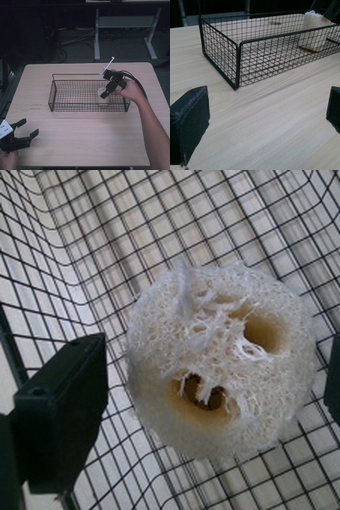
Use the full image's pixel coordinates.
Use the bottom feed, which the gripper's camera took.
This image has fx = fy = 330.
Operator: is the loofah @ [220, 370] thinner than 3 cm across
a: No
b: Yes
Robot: a: No
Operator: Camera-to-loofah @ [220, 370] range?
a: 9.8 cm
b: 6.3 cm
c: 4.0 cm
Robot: a: 9.8 cm
